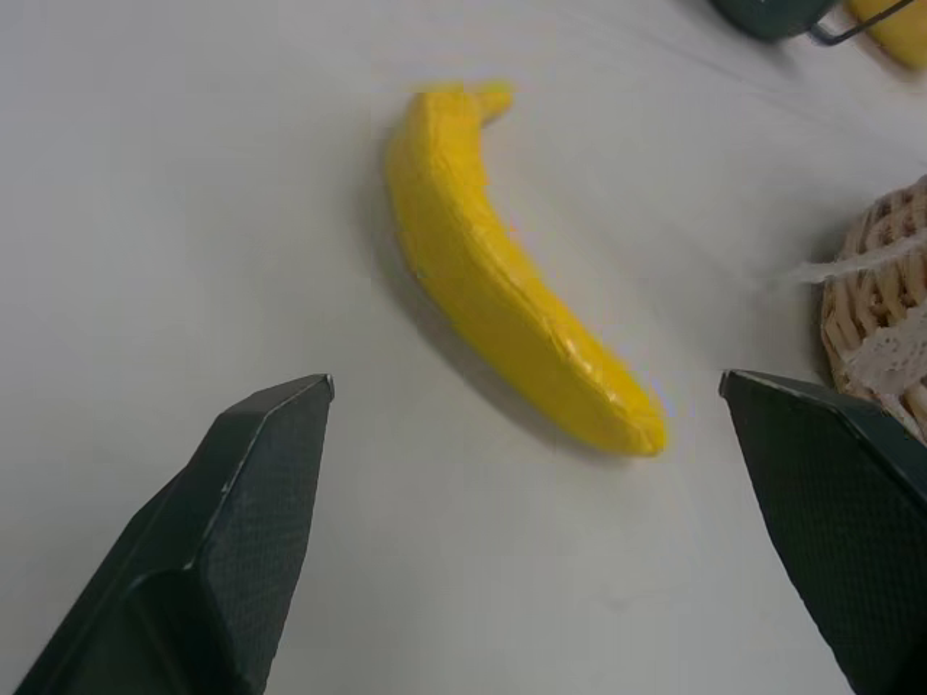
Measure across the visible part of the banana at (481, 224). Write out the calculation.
True size ≈ 12.9 cm
Edge pixels: (421, 92), (580, 440)
Apparent size = √((580 − 421)² + (440 − 92)²) = 383 px
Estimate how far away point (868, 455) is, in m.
0.07
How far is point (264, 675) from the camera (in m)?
0.07
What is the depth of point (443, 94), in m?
0.20
